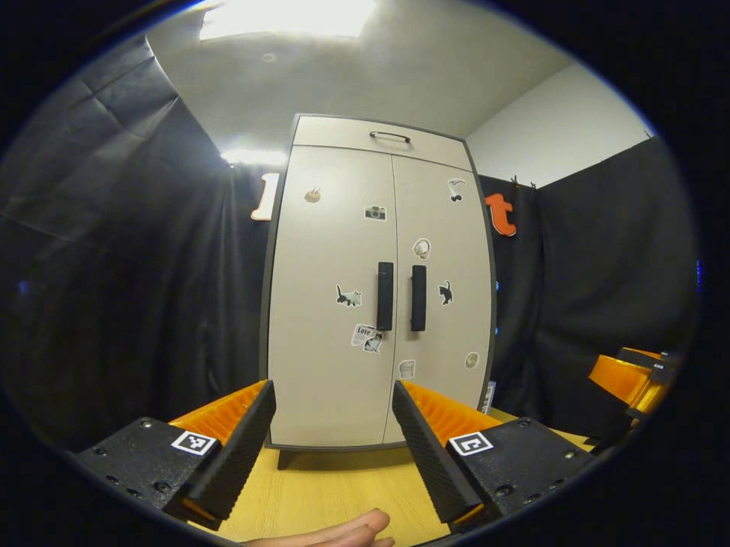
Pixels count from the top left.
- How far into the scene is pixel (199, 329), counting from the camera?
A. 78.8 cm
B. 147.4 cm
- A. 78.8 cm
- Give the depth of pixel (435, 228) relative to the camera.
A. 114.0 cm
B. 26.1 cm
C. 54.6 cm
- C. 54.6 cm
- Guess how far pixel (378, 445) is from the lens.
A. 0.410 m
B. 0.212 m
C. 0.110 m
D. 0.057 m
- A. 0.410 m
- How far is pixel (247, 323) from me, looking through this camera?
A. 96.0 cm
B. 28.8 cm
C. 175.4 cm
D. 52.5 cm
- A. 96.0 cm
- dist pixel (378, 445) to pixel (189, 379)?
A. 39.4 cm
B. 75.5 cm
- B. 75.5 cm
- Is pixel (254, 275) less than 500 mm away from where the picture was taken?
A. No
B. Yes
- A. No
